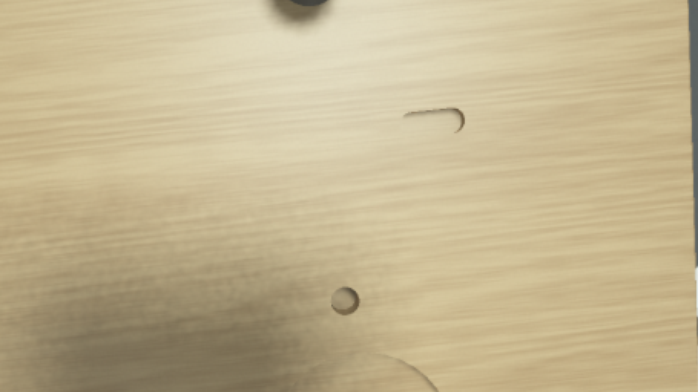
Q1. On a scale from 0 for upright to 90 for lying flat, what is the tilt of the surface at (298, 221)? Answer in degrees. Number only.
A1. 90

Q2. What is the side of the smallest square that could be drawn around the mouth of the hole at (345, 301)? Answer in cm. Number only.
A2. 0.7

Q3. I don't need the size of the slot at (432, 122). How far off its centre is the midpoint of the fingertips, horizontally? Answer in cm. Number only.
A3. 7.5

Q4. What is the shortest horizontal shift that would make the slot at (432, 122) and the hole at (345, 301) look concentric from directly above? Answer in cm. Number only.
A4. 4.7

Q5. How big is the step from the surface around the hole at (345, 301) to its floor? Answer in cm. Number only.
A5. 0.7

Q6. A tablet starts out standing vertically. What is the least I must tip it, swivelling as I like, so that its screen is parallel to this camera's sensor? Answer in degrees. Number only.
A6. 83

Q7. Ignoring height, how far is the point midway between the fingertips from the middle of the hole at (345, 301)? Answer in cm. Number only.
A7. 2.9

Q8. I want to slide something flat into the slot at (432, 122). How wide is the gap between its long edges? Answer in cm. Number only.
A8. 0.6

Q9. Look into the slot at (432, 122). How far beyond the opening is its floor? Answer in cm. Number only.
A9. 0.3

